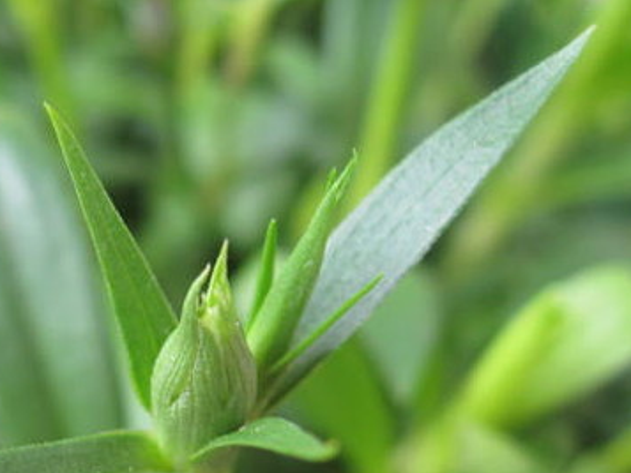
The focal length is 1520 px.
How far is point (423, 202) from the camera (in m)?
0.116
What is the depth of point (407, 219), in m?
0.116
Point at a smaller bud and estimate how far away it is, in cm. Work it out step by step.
Location: (204, 369)
Edges: (188, 463), (225, 246)
Apparent span = sqrt((225 - 188)^2 + (463 - 246)^2) = 220 px
True span: about 1.6 cm
Depth = focal length * true span / apparent span = 1520 * 1.6 / 220 = 11.1 cm
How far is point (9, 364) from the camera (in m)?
0.174
